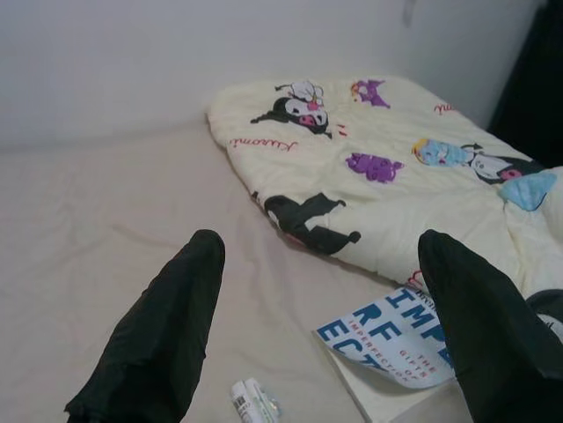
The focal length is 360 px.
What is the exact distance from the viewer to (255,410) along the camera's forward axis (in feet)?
1.392

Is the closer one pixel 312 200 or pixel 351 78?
pixel 312 200

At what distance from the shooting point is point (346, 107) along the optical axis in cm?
98.5

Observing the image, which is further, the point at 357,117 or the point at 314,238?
the point at 357,117

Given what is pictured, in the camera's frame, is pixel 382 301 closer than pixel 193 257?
No

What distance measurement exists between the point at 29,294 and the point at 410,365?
1.853 feet

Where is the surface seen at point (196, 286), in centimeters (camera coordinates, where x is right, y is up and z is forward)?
(-2.0, -1.7, 8.0)

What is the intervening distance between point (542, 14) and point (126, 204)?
1.412 meters

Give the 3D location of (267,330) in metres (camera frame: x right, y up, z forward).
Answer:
(-0.025, -0.169, 0.509)

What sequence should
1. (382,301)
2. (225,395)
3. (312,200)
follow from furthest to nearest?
(312,200) > (382,301) > (225,395)

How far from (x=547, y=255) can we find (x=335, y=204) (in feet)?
1.063

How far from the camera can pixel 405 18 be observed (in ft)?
3.391

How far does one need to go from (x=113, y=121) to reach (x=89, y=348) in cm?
60.8

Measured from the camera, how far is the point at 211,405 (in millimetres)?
435

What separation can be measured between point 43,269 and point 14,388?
0.197 m

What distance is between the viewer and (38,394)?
441mm

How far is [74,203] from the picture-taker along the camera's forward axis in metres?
0.718

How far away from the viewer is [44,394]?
44.2cm

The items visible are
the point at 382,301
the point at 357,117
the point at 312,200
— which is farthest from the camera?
the point at 357,117

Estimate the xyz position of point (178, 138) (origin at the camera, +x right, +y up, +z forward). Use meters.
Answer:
(-0.274, 0.184, 0.916)

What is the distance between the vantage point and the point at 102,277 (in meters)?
0.577

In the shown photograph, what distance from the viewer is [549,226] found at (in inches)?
22.24

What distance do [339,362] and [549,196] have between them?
0.443 m
